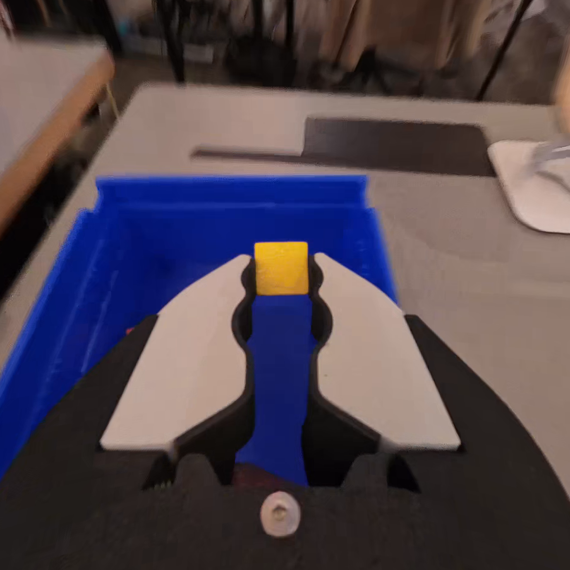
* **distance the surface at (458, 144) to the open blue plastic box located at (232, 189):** 14.2 inches.
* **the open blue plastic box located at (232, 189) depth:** 10.5 inches.
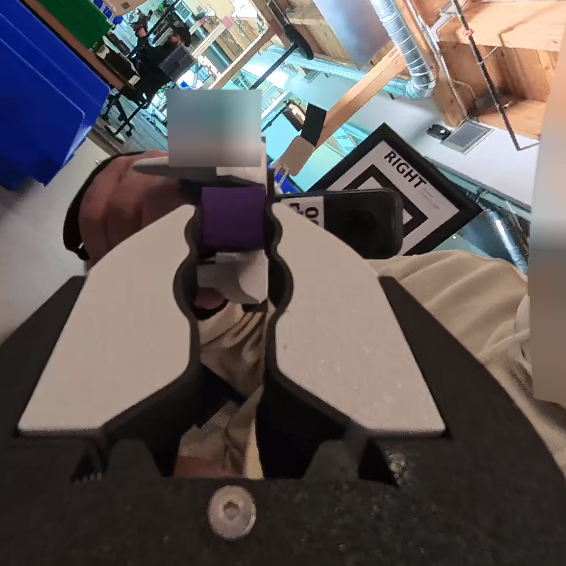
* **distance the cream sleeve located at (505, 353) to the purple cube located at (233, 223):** 13.7 inches.
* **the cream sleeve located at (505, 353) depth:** 15.4 inches.
